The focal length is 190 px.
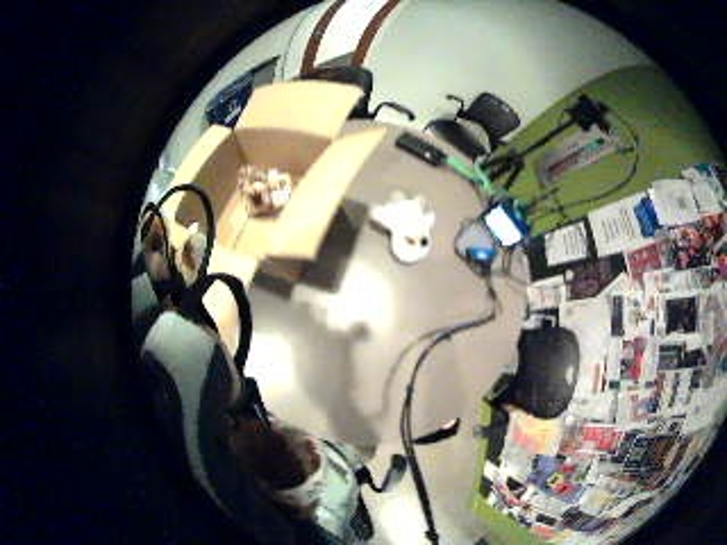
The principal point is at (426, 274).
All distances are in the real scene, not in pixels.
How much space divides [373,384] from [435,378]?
0.132 m

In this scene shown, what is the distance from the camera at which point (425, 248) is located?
1.275 feet

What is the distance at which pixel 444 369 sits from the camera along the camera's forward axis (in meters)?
0.374

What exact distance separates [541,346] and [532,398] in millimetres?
246

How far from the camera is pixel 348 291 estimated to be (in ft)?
1.075

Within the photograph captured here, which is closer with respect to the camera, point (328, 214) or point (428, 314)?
point (328, 214)

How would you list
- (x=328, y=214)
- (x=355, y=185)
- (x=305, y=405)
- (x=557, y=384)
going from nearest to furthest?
(x=328, y=214) < (x=305, y=405) < (x=355, y=185) < (x=557, y=384)

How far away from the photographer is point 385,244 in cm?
38.1

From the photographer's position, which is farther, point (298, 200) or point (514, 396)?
point (514, 396)

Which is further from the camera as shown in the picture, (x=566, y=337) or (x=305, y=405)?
(x=566, y=337)

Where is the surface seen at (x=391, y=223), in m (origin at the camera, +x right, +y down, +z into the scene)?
(-0.071, -0.105, 0.370)

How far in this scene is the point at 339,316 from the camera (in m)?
0.309

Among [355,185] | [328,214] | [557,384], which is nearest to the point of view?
[328,214]

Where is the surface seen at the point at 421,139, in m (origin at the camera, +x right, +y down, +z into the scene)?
(-0.015, -0.420, 0.478)

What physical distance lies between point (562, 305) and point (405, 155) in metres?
1.028

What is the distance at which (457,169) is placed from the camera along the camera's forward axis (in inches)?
21.04

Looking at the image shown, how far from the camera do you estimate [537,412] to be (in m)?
0.543

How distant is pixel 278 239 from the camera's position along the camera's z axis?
146 millimetres

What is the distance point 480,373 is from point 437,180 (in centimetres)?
53.9

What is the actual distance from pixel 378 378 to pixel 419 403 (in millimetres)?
108

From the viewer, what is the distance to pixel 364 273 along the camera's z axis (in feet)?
1.143

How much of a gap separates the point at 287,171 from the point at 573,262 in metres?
1.261

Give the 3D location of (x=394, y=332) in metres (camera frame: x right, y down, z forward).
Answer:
(-0.062, 0.112, 0.346)
